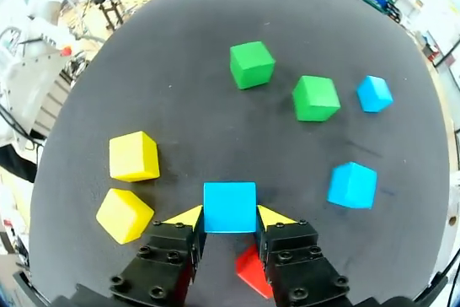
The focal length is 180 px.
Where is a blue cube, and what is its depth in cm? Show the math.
Position in the image: (229, 206)
Endpoints: (203, 207), (256, 207)
Apparent size = 256 - 203 = 53 px
Real size ≈ 3.1 cm
Depth = focal length × real size / apparent size = 180 × 3.1 / 53 = 10.5 cm
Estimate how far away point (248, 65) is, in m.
0.13
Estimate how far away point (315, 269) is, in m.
0.05
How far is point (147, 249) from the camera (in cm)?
6.1
